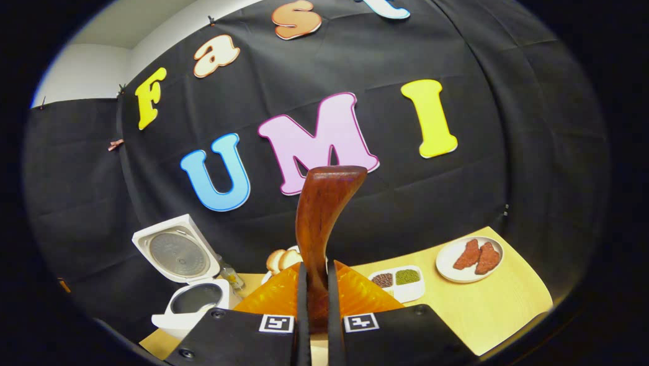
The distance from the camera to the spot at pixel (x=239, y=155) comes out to 71cm.
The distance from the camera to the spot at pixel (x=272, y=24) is 57cm.
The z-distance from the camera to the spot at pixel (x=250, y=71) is 63cm.
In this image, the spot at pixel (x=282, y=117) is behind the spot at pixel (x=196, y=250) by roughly 20cm.
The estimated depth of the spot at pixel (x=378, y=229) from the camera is 71cm.
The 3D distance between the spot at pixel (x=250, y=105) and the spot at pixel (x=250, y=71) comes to 17cm.
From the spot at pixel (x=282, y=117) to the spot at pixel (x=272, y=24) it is 52cm.
